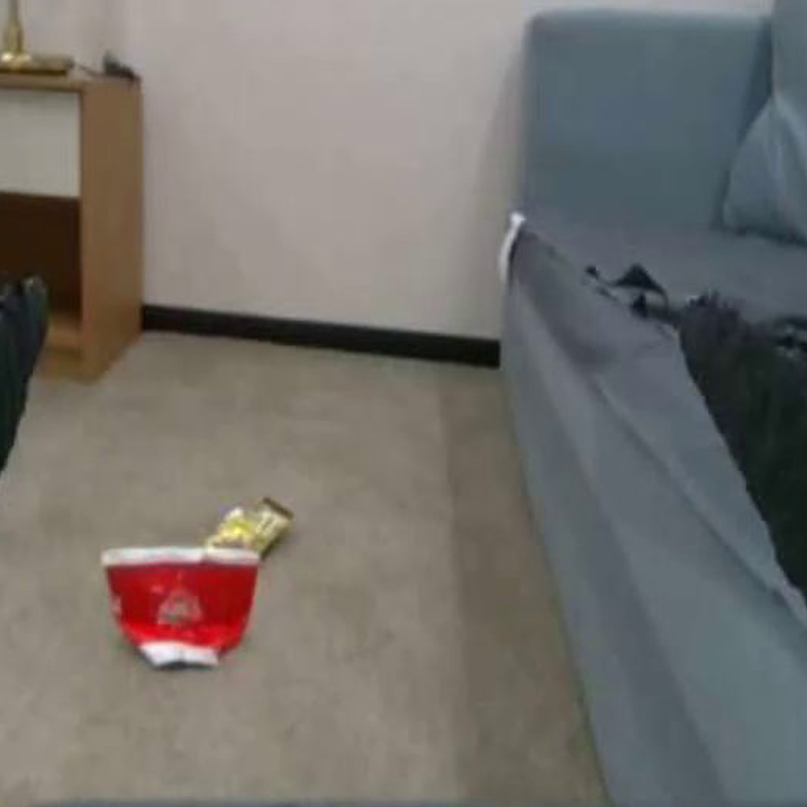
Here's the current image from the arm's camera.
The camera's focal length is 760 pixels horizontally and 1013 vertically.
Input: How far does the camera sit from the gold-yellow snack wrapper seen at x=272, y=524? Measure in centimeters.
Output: 103.1cm.
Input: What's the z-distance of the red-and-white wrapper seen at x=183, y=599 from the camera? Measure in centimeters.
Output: 83.4cm.
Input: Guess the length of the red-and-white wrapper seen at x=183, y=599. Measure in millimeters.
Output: 150mm.
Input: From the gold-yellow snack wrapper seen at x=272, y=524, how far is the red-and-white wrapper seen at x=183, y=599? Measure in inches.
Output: 8.6in.
